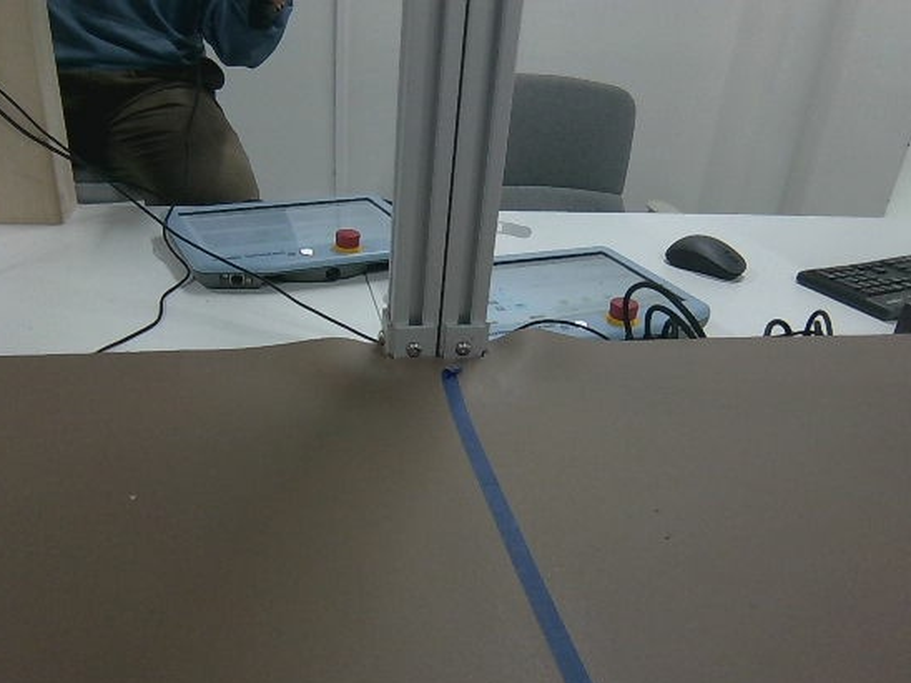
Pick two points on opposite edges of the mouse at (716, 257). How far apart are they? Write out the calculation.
Actual size ≈ 9.7 cm
Opposite edges: (671, 246), (745, 265)
Size in the image = sqrt((745 - 671)^2 + (265 - 246)^2) = 76 px
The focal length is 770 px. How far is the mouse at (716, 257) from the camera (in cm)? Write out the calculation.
Depth = focal length * actual size / size in the image = 770 * 9.7 / 76 = 98.3 cm
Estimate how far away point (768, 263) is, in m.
1.061
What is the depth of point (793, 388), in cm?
51.1
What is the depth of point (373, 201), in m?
1.064
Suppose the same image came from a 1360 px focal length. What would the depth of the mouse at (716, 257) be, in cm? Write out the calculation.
Depth = focal length * actual size / size in the image = 1360 * 9.7 / 76 = 173.6 cm
